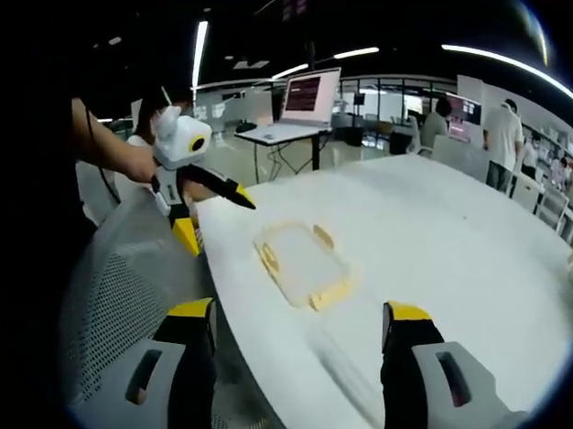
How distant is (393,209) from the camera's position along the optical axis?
0.430m

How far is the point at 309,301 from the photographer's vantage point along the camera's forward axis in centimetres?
24.2

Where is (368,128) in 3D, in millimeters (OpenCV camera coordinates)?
(2049, -2200, 4267)

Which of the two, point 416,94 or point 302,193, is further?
point 416,94

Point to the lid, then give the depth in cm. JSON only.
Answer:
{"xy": [301, 262], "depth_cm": 30.9}

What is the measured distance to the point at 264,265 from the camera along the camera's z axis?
306 mm

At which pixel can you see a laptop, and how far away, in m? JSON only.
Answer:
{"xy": [307, 97], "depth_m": 0.692}

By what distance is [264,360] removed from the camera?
0.174 meters

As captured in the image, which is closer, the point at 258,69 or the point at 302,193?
the point at 302,193

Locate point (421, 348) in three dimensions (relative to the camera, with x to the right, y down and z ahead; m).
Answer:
(0.049, 0.049, 0.045)

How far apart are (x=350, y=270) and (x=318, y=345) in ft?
0.439

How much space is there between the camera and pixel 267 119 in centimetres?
445.1

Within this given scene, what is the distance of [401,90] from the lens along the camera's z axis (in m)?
3.735

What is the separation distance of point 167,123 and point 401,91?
575.2 centimetres

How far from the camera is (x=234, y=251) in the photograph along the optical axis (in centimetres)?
34.5

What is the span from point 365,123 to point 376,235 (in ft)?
16.234

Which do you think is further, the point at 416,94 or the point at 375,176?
the point at 416,94

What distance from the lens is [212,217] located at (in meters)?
0.453

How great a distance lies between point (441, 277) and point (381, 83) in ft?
18.830
